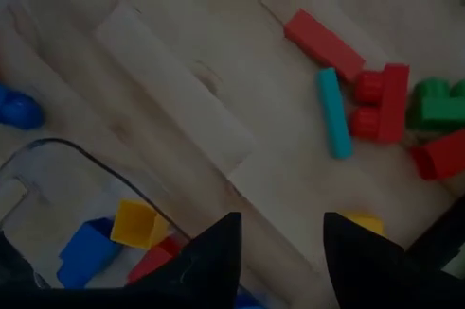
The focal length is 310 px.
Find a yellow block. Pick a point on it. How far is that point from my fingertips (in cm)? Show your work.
Where the fingertips would meet: at (285, 223), depth ≈ 10.9 cm
Yellow block: at (135, 232), depth ≈ 23.2 cm
Forward = object depth - fingertip depth = 23.2 - 10.9 = 12.3 cm
Right of the fingertips ≈ -10.1 cm
Down from the fingertips ≈ 2.8 cm
Straight-line distance = sqrt(forward^2 + right^2 + down^2) = sqrt(12.3^2 + (-10.1)^2 + 2.8^2) = 16.2 cm
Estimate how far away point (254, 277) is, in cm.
28.7
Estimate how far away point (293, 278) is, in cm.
28.5
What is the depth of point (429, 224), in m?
0.279
